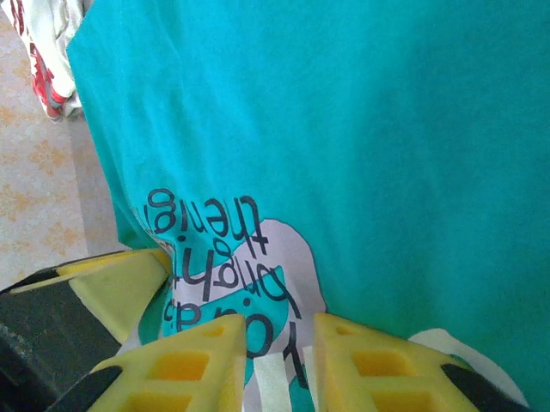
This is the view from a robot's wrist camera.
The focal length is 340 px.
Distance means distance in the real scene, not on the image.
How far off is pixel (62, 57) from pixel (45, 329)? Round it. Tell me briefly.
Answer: Roughly 31 cm in a straight line.
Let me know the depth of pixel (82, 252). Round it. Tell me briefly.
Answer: Depth: 60 cm.
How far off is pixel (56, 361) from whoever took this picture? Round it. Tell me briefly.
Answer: Its depth is about 14 cm.
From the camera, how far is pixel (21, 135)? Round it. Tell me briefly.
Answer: I'd estimate 55 cm.
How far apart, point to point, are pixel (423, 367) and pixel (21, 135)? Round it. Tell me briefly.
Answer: Best guess: 68 cm.
